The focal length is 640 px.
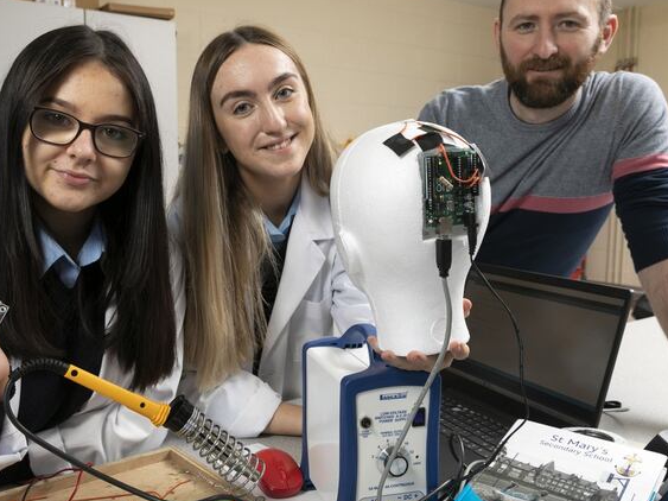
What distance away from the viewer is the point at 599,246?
564 centimetres

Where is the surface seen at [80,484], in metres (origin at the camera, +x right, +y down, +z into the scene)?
(-0.37, 0.34, 0.92)

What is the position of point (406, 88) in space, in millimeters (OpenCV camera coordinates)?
(564, -1260, 4955)

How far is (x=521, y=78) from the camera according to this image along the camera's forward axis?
1515mm

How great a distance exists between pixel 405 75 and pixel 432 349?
14.5ft

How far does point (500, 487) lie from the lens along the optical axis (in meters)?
0.82

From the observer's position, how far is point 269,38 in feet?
4.47

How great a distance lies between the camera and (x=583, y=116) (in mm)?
1557

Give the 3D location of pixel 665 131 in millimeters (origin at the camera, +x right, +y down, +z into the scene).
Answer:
(744, -268, 1433)

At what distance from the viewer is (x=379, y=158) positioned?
0.76 metres

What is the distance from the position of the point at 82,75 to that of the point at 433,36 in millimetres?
4516

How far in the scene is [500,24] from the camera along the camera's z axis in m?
1.56

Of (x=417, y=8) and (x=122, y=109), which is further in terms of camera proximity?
(x=417, y=8)

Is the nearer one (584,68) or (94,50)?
(94,50)

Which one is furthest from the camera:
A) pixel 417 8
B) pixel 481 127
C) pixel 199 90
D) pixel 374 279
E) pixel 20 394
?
pixel 417 8

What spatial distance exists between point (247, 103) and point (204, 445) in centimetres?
74

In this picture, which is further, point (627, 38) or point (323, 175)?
point (627, 38)

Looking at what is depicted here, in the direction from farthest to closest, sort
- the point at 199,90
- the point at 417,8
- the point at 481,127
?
the point at 417,8 > the point at 481,127 > the point at 199,90

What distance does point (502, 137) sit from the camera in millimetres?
1652

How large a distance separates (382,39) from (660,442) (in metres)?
4.28

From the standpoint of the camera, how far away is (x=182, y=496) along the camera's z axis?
35.3 inches

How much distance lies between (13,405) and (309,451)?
457 mm

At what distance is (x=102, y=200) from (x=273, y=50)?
0.50 metres
